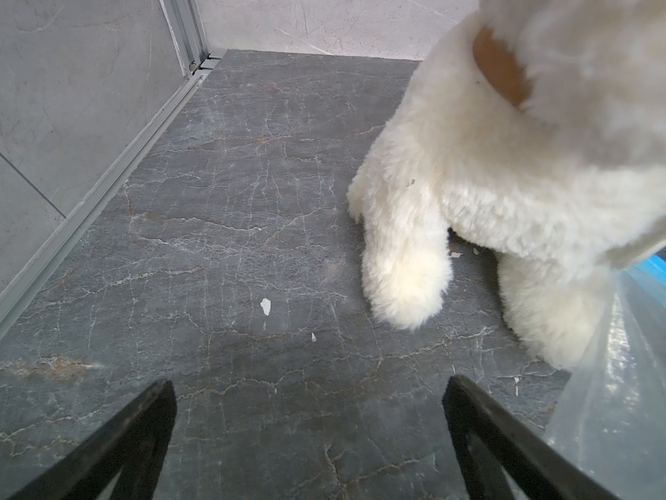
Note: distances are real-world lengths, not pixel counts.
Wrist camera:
Question: Determine the distance from the spot at (184, 98) to the spot at (48, 373).
Answer: 280 mm

Question: Determine the distance from the spot at (61, 462) to the spot at (178, 356).
Answer: 94 mm

Question: Determine the distance from the spot at (139, 163) to the spot at (453, 200).
Answer: 260 mm

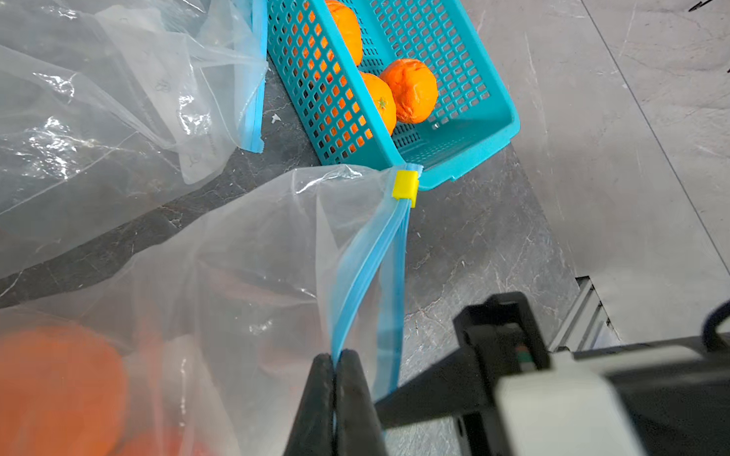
Question: Determine the distance from the spot at (683, 312) to the spot at (621, 277).
Answer: 93 mm

Question: Determine the distance from the spot at (701, 300) to the spot at (499, 139).
Answer: 531 mm

Question: Determine the distance from the spot at (514, 284) to the spot at (577, 330).
Answer: 177 mm

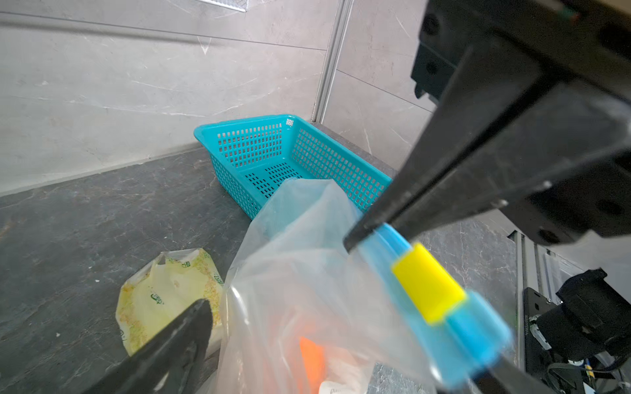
Question: Determine the distance from the spot at (399, 22) to the spot at (93, 160).
Answer: 817 mm

Question: Determine the distance from the spot at (132, 110) to the spot at (124, 139).
Answer: 57 mm

Question: Determine the distance from the spot at (60, 78) to the spot at (175, 96).
Answer: 167 mm

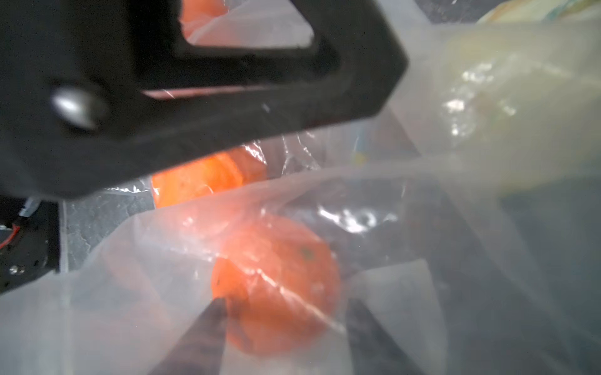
Question: Determine the distance from the spot at (84, 249) to the spot at (501, 346).
Answer: 345 mm

Question: Determine the distance from the spot at (78, 262) to the spot at (474, 362).
Answer: 332 mm

Question: Determine the distance from the spot at (395, 332) to the spot at (358, 344).
Answer: 59 mm

